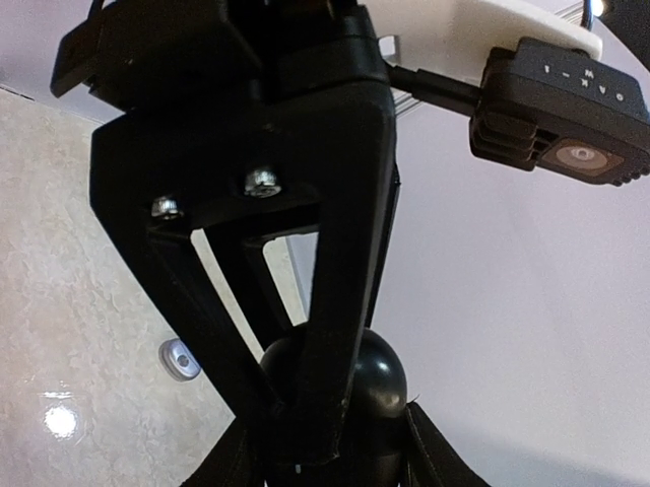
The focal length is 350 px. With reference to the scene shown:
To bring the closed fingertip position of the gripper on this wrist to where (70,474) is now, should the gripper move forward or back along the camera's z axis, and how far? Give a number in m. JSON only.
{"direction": "forward", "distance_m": 0.154}

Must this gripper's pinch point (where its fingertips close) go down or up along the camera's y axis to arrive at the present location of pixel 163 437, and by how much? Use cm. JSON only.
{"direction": "down", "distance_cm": 20.4}

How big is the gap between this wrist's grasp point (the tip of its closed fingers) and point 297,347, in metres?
0.031

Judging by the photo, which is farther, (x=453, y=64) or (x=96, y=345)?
(x=96, y=345)

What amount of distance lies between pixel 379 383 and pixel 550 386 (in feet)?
2.013

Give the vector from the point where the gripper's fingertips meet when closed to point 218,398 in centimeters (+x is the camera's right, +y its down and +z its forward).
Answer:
(-16.5, 18.6, 38.3)

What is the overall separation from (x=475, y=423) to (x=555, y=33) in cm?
66.8

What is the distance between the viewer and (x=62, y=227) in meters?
0.376

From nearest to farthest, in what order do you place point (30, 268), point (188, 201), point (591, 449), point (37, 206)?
point (188, 201), point (30, 268), point (37, 206), point (591, 449)

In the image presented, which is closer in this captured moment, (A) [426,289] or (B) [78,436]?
(B) [78,436]

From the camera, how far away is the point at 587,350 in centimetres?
46.8

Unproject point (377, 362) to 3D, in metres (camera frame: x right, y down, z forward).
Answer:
(0.012, 0.028, 0.076)

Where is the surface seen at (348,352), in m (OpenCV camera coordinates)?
(0.004, 0.021, 0.062)

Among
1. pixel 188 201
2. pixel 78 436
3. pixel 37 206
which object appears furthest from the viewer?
pixel 37 206

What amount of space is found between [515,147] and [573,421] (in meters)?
0.641

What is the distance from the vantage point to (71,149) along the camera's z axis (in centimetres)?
42.6

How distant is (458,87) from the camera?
0.076 m

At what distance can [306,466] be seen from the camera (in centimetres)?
7.4

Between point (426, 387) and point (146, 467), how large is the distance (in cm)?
51.2

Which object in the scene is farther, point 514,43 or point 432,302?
point 432,302

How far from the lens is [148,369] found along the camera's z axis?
404mm

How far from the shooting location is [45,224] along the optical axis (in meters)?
0.353

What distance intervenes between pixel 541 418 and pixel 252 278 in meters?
0.637

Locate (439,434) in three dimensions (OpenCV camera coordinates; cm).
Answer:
(2.7, 4.6, 7.1)

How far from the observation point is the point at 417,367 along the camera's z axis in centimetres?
63.8

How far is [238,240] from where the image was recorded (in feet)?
0.363

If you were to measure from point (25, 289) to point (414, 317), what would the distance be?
65.1 cm
